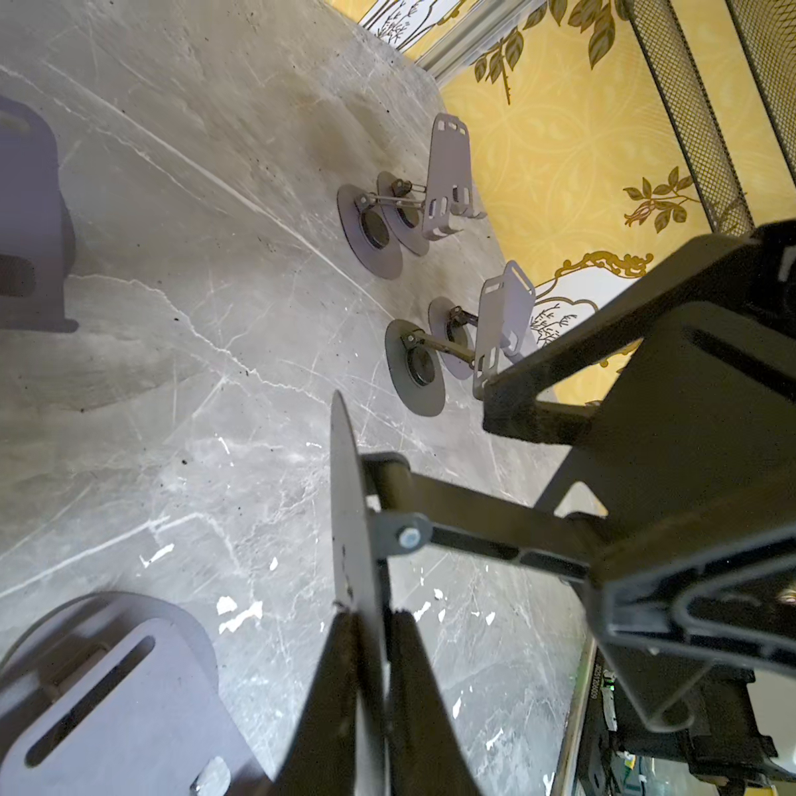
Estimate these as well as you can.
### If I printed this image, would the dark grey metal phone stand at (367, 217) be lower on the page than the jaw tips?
no

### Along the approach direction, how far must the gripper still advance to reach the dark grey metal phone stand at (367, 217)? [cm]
34.5

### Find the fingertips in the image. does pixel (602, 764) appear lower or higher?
lower

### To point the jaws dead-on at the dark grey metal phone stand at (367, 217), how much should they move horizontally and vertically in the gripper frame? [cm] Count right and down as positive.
(0.4, -3.6)

